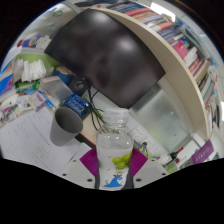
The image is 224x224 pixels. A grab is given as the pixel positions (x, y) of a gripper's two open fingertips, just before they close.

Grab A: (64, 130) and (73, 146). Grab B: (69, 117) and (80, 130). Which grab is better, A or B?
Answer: A

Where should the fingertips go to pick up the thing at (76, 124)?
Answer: [[50, 115], [69, 142]]

